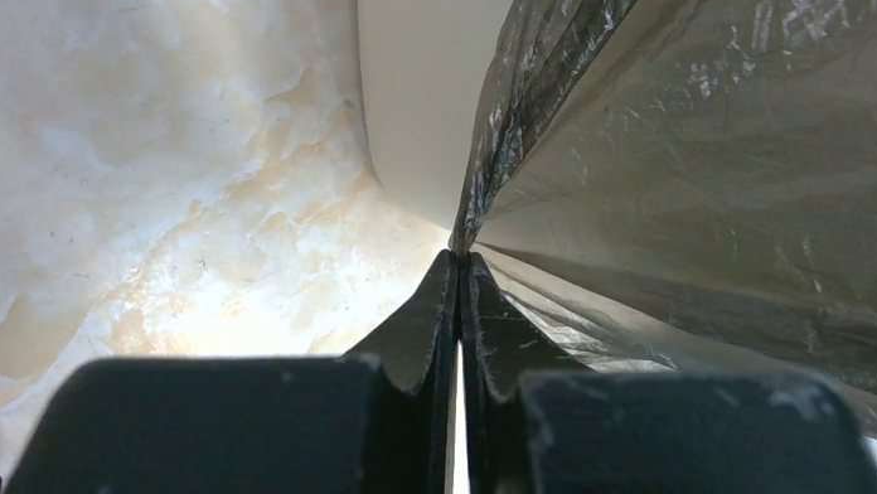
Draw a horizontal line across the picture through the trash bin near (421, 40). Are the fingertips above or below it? below
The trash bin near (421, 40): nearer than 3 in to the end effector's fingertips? no
